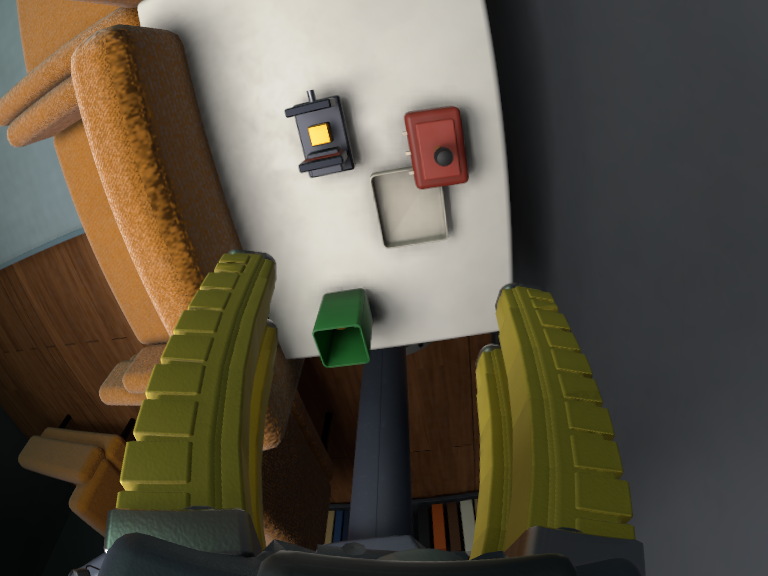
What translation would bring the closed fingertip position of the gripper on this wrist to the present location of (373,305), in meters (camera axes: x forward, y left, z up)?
(0.639, 0.022, -0.023)

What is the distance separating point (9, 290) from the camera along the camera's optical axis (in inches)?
65.27

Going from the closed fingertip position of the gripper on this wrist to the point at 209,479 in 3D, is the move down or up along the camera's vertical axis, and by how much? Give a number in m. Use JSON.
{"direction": "down", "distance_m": 0.021}

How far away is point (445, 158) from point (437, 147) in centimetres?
6.2

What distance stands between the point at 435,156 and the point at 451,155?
0.023 metres

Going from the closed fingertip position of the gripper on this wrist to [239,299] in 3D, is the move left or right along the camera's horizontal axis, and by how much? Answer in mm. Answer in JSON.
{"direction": "left", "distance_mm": 42}

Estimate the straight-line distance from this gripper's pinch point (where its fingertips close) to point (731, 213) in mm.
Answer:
379

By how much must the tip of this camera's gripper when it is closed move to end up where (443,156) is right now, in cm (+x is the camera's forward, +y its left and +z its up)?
(35.4, -8.2, 19.4)

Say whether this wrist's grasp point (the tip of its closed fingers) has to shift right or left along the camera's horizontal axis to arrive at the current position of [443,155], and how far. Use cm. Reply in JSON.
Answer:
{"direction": "right", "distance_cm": 8.2}

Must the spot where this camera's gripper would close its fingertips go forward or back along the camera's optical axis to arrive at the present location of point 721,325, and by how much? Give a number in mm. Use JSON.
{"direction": "forward", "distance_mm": 155}

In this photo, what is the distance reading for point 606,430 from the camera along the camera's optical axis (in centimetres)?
7.6

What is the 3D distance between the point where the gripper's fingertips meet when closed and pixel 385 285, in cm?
61.5

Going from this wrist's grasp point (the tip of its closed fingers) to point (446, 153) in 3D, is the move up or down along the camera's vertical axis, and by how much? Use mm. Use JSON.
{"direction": "up", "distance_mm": 199}

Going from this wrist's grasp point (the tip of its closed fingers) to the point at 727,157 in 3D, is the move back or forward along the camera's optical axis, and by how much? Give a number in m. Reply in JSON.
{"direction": "forward", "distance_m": 0.105}

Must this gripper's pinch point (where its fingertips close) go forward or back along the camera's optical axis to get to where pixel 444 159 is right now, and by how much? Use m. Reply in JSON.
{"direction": "forward", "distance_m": 0.355}

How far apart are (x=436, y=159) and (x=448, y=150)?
2.1 cm

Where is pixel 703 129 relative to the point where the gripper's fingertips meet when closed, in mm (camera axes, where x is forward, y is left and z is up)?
(130, -337, 180)

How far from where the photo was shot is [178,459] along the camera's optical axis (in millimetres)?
57

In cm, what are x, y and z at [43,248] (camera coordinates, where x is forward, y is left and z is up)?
(147.5, 184.7, 21.4)

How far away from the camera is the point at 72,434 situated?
6.339 feet
